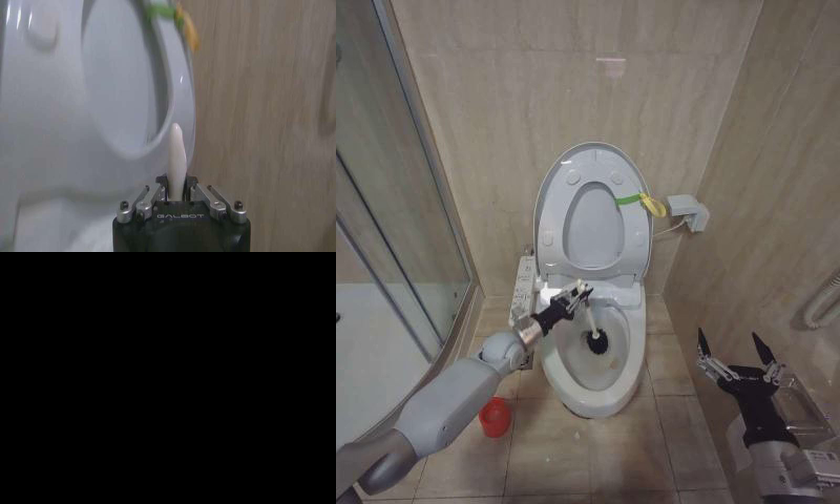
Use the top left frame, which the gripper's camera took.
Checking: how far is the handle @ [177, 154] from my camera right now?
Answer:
Approx. 18.7 cm
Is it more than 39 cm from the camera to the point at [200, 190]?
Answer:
No
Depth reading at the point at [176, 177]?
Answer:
Approx. 18.5 cm
